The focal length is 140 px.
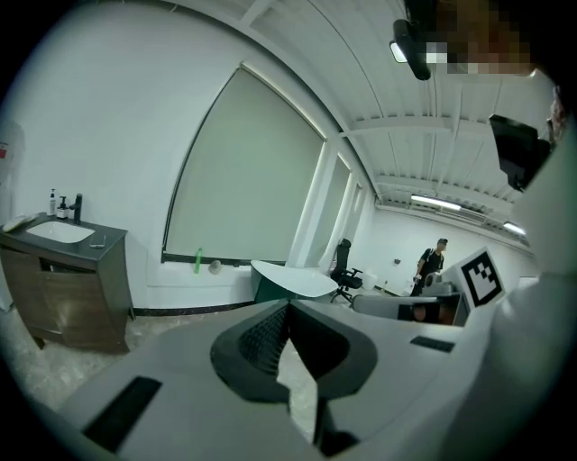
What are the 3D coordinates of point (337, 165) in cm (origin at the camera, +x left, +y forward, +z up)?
(-92.7, 225.8, 122.3)

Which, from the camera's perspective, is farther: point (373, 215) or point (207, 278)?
point (373, 215)

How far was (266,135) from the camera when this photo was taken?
1318mm

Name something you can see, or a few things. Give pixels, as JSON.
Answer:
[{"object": "person", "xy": [435, 261]}]

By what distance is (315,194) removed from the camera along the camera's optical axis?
75.89 inches

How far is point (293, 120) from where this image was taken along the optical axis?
4.826 feet

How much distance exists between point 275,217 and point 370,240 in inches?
146.13

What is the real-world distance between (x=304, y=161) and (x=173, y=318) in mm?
2359

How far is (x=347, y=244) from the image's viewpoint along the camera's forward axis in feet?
8.676

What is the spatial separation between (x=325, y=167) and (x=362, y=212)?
1.991 meters

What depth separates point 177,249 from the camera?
3.388ft

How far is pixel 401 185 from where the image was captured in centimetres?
249.1

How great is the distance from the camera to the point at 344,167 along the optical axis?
2.445 m

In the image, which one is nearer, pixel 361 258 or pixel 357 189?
pixel 357 189

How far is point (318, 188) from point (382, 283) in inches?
144.95

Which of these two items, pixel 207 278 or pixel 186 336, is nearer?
pixel 186 336

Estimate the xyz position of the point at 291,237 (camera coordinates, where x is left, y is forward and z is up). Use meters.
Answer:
(-0.072, 1.978, -0.076)

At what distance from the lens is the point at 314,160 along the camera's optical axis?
6.236ft
